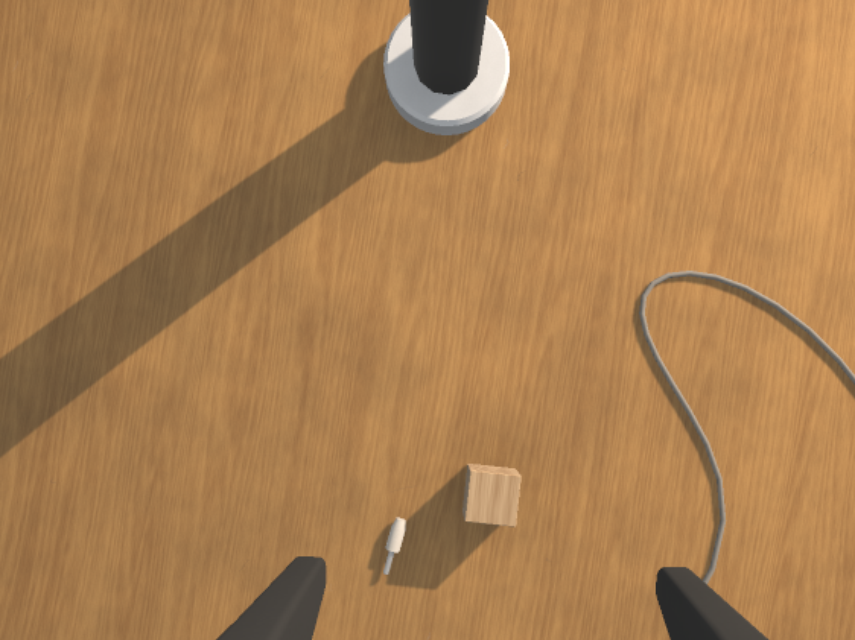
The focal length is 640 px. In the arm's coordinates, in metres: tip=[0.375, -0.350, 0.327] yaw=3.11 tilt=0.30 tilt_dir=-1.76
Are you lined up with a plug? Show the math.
Plug: pixel (394, 541)
Where the gripper would land: (450, 434)
Offset right in the image ≈ -0.040 m
Offset up in the image ≈ -0.076 m
Image right, in the arm's axes = (cos(yaw), sin(yaw)) = (cos(3.11), sin(3.11)) = (-1.000, 0.032)
Image up, in the arm's axes = (-sin(yaw), cos(yaw)) = (-0.032, -1.000)
Move = offset right × image right + offset up × image up = -0.040 × (-1.000, 0.032) + (-0.076) × (-0.032, -1.000) = (0.042, 0.075) m
Target = tip + move = (0.375, -0.350) + (0.042, 0.075) = (0.417, -0.275) m
Distance to move = √(0.042² + 0.075²) = 0.086 m
Lined up (within 0.02 m)? 0.086 ≥ 0.02, so no
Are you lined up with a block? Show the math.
Block: pixel (492, 494)
Where the gripper would land: (450, 434)
Offset right in the image ≈ 0.027 m
Offset up in the image ≈ -0.037 m
Image right, in the arm's axes = (cos(yaw), sin(yaw)) = (cos(3.11), sin(3.11)) = (-1.000, 0.032)
Image up, in the arm's axes = (-sin(yaw), cos(yaw)) = (-0.032, -1.000)
Move = offset right × image right + offset up × image up = 0.027 × (-1.000, 0.032) + (-0.037) × (-0.032, -1.000) = (-0.026, 0.038) m
Target = tip + move = (0.375, -0.350) + (-0.026, 0.038) = (0.349, -0.312) m
Distance to move = √((-0.026)² + 0.038²) = 0.046 m
Lined up (within 0.02 m)? 0.046 ≥ 0.02, so no
